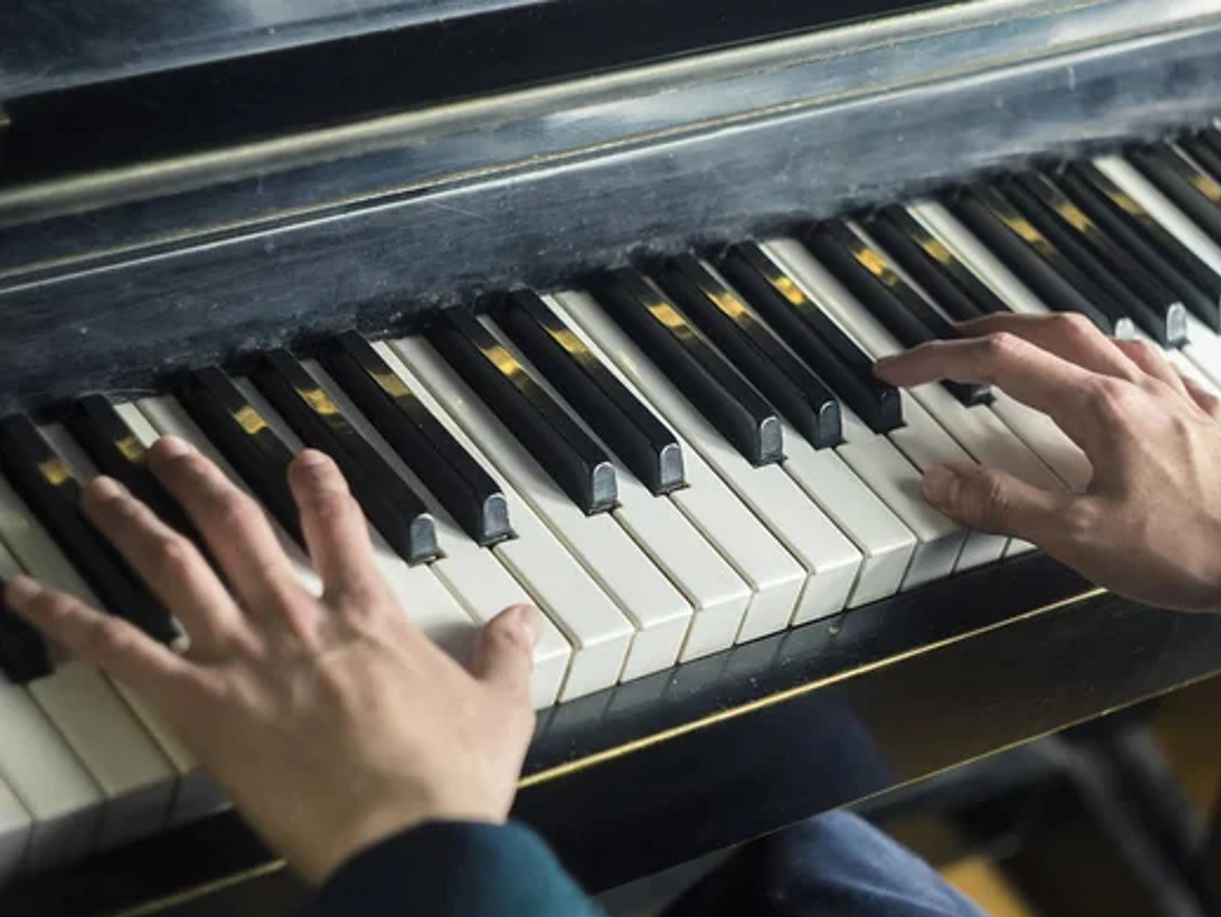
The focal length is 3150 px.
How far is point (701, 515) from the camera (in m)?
1.085
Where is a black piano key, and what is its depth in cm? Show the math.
Position in the image: (350, 456)
Endpoints: (262, 354), (434, 557)
Span in pixels = sqrt((434 - 262)^2 + (557 - 354)^2) = 266 px
True span: about 9.0 cm
Depth = focal length * true span / span in pixels = 3150 * 9.0 / 266 = 106.6 cm
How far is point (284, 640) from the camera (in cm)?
96.6
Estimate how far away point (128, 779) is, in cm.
96.1
